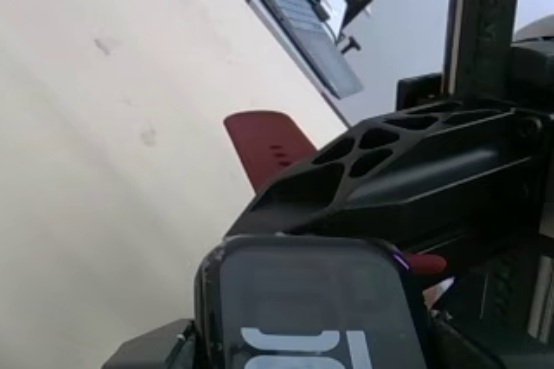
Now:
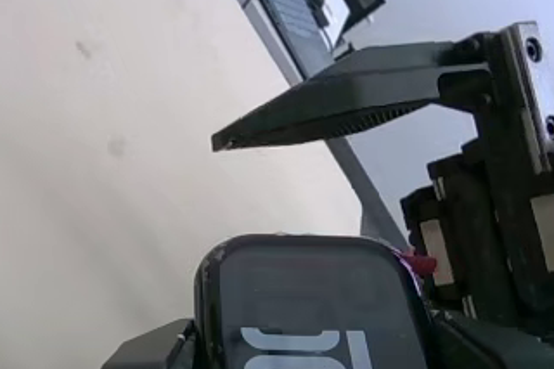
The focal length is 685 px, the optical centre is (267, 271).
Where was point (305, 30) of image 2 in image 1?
[308, 23]
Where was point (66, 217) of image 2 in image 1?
[106, 206]
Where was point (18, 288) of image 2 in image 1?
[69, 276]
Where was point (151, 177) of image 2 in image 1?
[183, 165]
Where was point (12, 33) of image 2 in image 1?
[30, 32]
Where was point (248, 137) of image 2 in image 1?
moved
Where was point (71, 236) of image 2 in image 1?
[114, 224]
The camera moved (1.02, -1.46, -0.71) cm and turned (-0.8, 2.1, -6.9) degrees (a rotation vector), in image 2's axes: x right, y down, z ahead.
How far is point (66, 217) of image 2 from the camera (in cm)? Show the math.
Same point in image 1: (106, 206)
Lens distortion: small
Without the rotation = (106, 206) rotated by (0.8, -2.1, 6.9) degrees = (89, 175)
Shift in y = 175 - 217 = -42 px
Pixels from centre = 175 - 271 = -96 px
Depth = (focal length × move down - pixels from centre × move ahead) / shift = (685 × (-1.46) - (-96) × (-0.71)) / (-42) = (-1000.1 - 68.16) / (-42) = -1068.26 / (-42) = 25.4 cm
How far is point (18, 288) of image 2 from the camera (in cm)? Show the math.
Same point in image 1: (69, 276)
Lens distortion: small
Without the rotation = (69, 276) rotated by (0.8, -2.1, 6.9) degrees = (43, 241)
Shift in y = 241 - 288 = -47 px
Pixels from centre = 241 - 271 = -30 px
Depth = (focal length × move down - pixels from centre × move ahead) / shift = (685 × (-1.46) - (-30) × (-0.71)) / (-47) = (-1000.1 - 21.3) / (-47) = -1021.4 / (-47) = 21.7 cm
